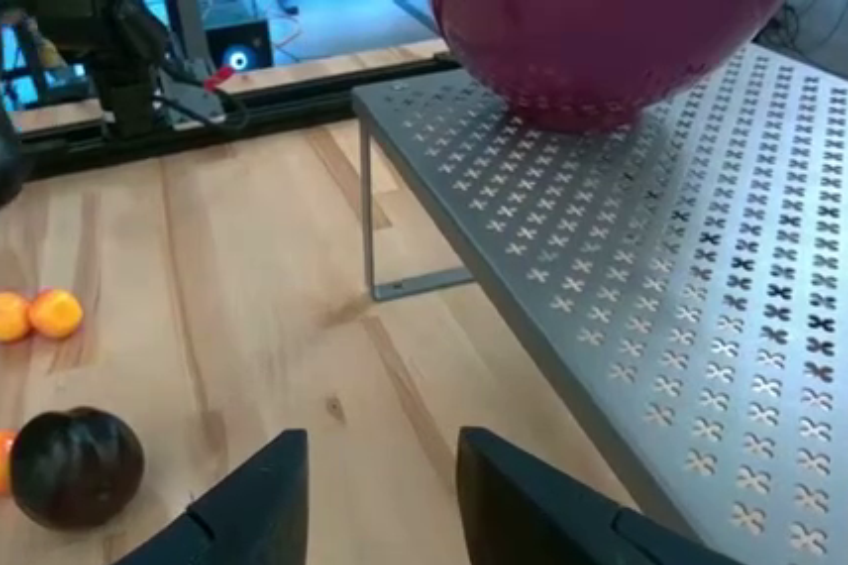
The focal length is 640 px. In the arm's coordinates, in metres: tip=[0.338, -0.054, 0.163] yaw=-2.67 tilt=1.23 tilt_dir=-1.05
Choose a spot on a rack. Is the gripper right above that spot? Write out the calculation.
Rack: at (736, 298)
Going straight down, the gripper lands: below the picture
Gap right in the picture ≈ 0.109 m
Gap up in the picture ≈ 0.091 m
Picture right, in the arm's axes = (cos(yaw), sin(yaw)) = (cos(-2.67), sin(-2.67)) = (-0.891, -0.454)
Picture up, in the arm's axes = (-sin(yaw), cos(yaw)) = (0.454, -0.891)
Move = gap right · picture right + gap up · picture up = 0.109 · (-0.891, -0.454) + 0.091 · (0.454, -0.891) = (-0.056, -0.131) m
New position = tip + move = (0.338, -0.054) + (-0.056, -0.131) = (0.282, -0.185) m
Length of the move = √((-0.056)² + (-0.131)²) = 0.142 m
Lined up (within 0.02 m)? 0.142 ≥ 0.02, so no
